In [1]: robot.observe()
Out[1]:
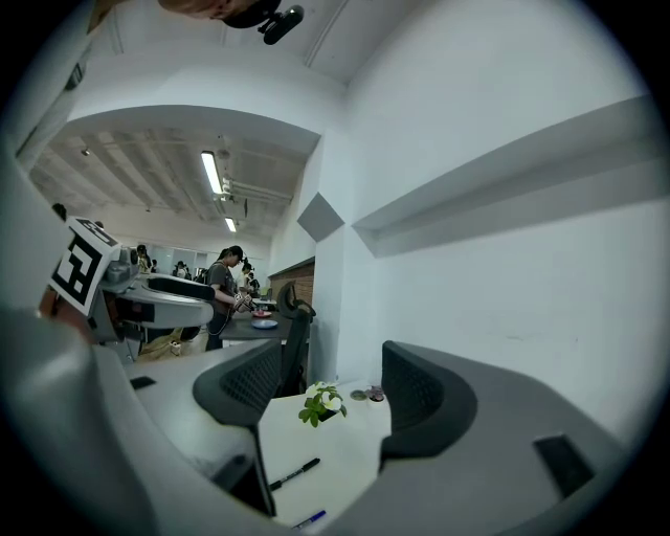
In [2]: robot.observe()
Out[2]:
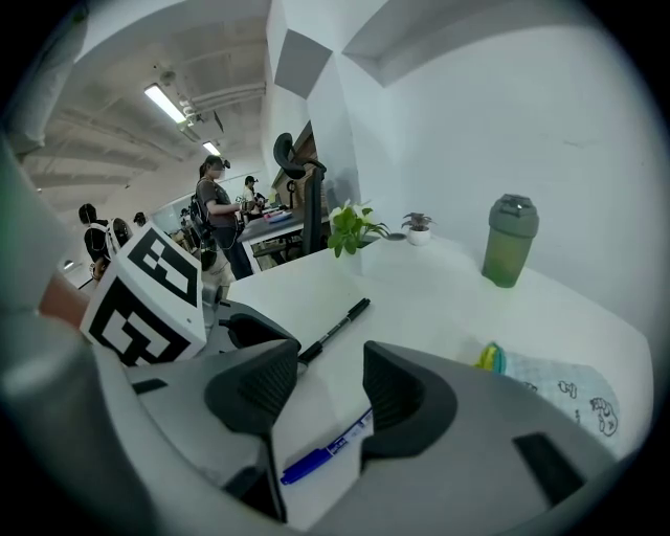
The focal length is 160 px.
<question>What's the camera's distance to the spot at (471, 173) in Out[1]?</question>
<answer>0.314 m</answer>
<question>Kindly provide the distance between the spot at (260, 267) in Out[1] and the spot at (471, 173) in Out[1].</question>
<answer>5.073 m</answer>
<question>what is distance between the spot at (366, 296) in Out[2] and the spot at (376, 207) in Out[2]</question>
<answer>0.463 m</answer>
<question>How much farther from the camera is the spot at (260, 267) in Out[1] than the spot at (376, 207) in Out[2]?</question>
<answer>3.994 m</answer>
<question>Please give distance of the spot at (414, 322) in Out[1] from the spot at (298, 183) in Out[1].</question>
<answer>2.648 m</answer>
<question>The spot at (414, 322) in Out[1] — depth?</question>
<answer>0.558 m</answer>
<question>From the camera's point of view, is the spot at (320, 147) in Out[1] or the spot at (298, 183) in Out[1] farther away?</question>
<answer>the spot at (298, 183) in Out[1]</answer>
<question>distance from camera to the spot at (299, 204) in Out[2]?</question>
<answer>2.374 m</answer>
